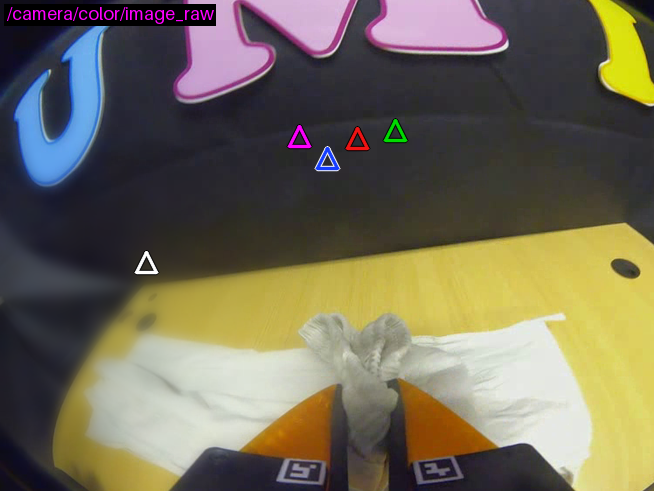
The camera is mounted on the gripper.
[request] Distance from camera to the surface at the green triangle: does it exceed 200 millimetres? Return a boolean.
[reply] True
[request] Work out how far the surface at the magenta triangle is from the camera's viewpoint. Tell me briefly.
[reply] It's roughly 411 millimetres from the lens.
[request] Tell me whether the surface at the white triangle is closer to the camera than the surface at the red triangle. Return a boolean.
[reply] False
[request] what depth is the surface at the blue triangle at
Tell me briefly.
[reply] Roughly 436 millimetres.
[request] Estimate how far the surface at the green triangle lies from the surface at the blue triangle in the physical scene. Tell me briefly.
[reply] They're about 120 millimetres apart.
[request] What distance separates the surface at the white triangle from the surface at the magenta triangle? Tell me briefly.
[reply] Straight line: 548 millimetres.
